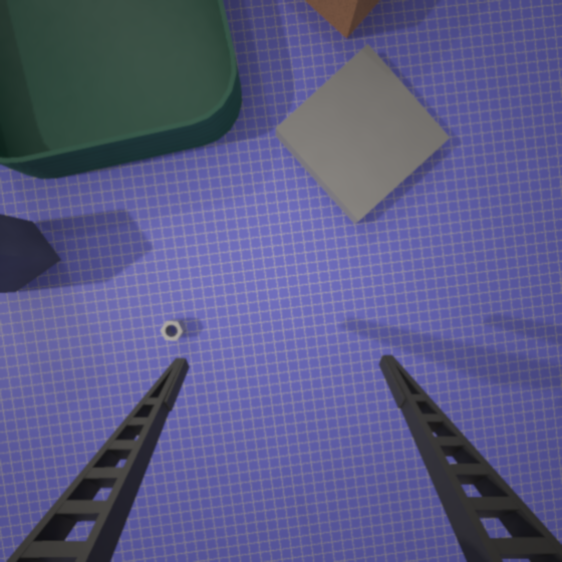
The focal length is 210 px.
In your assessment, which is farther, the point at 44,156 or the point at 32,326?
the point at 32,326

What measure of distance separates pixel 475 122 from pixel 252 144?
0.640 feet

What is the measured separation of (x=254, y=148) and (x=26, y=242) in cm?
19.4

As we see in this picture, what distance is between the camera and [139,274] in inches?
7.13

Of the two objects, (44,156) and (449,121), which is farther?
(449,121)

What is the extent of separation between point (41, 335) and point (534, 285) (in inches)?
17.08

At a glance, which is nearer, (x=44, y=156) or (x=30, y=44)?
(x=44, y=156)

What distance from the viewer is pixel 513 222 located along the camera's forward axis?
0.185 metres

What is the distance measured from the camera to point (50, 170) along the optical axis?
168mm

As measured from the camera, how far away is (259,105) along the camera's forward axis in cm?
18.0

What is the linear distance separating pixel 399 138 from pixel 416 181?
3.8 centimetres

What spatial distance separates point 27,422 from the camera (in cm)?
18.2

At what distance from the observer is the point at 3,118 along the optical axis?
0.175 meters

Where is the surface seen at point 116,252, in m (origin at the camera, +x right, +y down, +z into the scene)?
(-0.142, -0.025, 0.181)

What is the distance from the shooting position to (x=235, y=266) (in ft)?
0.597

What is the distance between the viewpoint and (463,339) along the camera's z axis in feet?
0.609

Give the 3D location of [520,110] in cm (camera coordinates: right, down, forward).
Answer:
(20.9, -14.9, 18.3)
